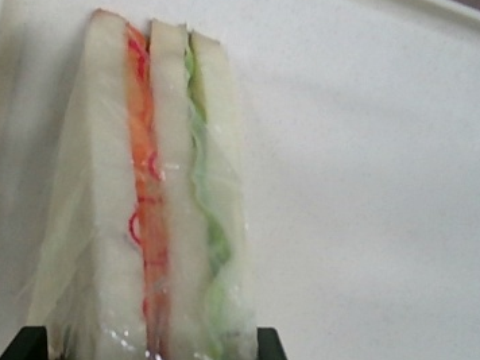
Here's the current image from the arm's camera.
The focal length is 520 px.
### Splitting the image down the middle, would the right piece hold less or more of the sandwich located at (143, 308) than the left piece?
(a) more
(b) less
b

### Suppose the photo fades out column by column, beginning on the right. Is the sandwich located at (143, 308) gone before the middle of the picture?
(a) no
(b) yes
a

